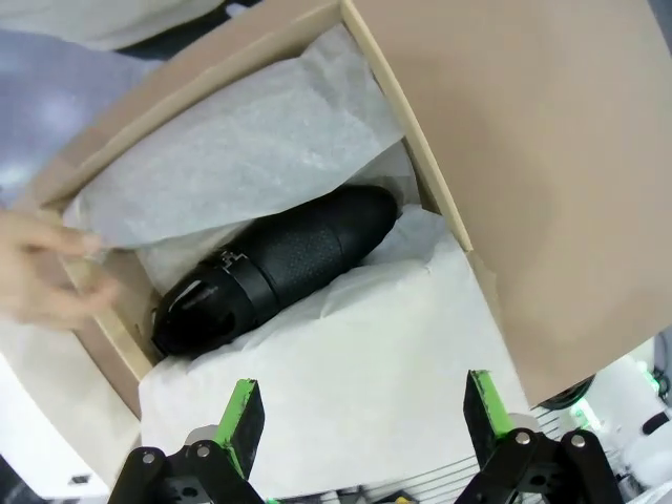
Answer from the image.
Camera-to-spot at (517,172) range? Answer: 340 mm.
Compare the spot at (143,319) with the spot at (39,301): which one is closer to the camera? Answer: The spot at (39,301).
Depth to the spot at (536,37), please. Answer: 292 mm.
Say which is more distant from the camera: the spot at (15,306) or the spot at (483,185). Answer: The spot at (483,185).
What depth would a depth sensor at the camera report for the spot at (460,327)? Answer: 246 mm.
